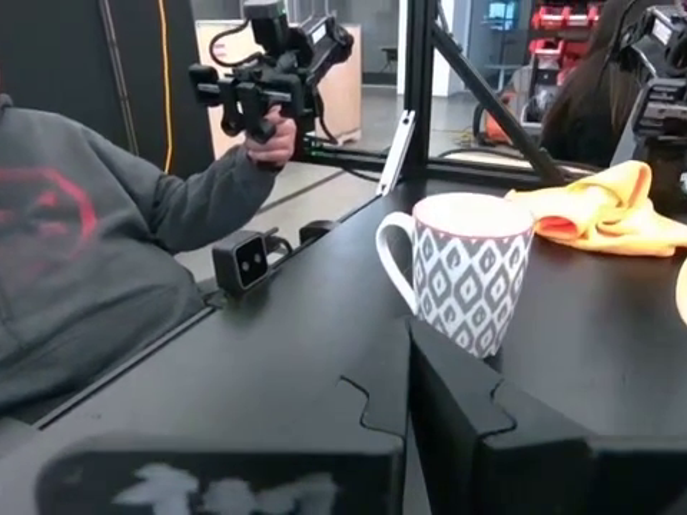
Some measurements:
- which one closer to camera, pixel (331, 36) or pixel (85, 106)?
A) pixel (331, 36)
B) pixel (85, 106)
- A
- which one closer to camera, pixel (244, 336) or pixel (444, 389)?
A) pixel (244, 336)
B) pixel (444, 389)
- B
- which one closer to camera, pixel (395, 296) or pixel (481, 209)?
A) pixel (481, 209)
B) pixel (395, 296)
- A
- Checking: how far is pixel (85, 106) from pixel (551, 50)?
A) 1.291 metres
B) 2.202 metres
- B
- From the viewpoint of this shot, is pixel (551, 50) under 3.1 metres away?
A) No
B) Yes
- B
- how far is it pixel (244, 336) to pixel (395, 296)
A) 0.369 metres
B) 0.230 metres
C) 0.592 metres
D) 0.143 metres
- D
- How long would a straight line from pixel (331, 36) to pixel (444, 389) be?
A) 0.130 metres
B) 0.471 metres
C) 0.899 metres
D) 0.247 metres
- C
